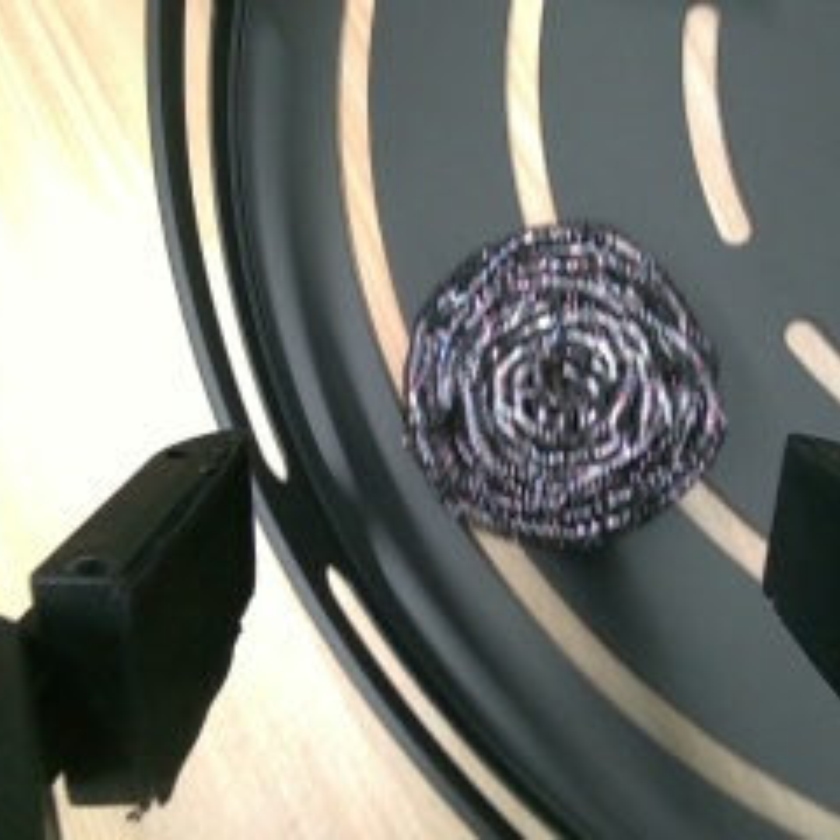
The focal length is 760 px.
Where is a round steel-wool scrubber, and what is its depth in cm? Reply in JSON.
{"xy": [565, 383], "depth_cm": 13.0}
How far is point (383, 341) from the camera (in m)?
0.18
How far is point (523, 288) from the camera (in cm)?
13.5
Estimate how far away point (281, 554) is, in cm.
17.1
